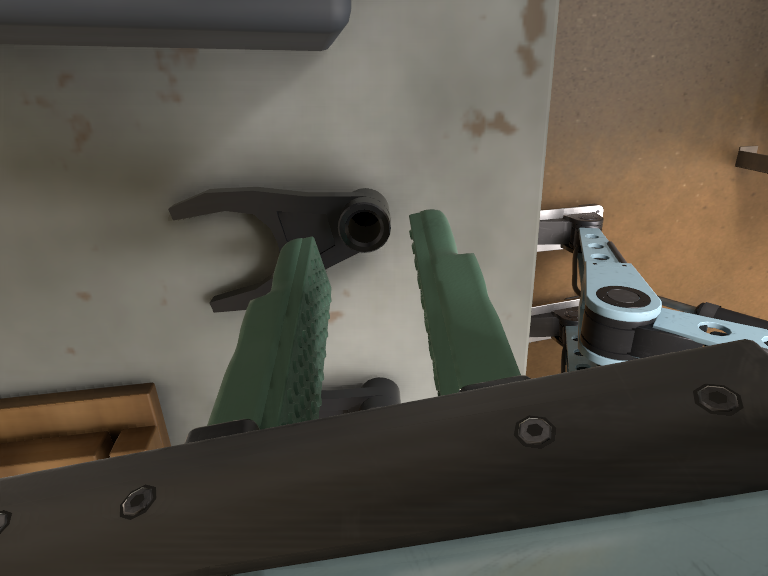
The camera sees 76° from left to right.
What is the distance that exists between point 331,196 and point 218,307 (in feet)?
0.189

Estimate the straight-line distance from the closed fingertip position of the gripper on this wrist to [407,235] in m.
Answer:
0.032

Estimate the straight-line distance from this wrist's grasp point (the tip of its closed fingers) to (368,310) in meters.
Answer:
0.042

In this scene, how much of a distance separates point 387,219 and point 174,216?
6.9 cm

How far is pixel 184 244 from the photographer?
6.70 inches

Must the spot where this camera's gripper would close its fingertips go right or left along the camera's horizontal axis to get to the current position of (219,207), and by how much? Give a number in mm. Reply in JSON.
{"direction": "left", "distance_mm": 48}

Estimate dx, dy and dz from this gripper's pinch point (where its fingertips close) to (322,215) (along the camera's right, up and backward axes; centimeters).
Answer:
(-1.5, 1.3, -1.0)

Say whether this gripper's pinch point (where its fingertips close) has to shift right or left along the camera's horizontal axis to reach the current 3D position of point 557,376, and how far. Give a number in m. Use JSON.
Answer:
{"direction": "right", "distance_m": 0.027}

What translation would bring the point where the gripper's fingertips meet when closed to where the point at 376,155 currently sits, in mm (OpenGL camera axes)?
(2, 34, -15)

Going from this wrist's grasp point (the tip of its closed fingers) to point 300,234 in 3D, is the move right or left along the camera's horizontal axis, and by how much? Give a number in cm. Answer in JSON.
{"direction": "left", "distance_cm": 2.3}

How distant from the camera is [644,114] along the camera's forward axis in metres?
1.017

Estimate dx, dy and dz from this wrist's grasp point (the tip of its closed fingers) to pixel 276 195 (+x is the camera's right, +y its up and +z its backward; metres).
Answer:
(-0.030, 0.019, -0.006)

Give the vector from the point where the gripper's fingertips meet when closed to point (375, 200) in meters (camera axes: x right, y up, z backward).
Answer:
(0.002, 0.017, -0.006)

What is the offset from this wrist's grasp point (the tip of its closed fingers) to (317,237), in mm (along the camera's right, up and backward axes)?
(-18, 6, -14)

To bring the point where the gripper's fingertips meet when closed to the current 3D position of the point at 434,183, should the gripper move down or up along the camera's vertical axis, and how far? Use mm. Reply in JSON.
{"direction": "up", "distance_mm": 26}

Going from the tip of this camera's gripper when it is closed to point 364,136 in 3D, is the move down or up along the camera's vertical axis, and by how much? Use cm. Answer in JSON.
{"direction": "up", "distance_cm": 4.0}

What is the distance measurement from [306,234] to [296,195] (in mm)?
14

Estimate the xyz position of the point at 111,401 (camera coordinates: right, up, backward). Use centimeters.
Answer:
(-10.0, -4.1, -18.1)

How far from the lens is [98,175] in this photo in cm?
15.8

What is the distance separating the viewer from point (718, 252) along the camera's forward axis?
1173mm
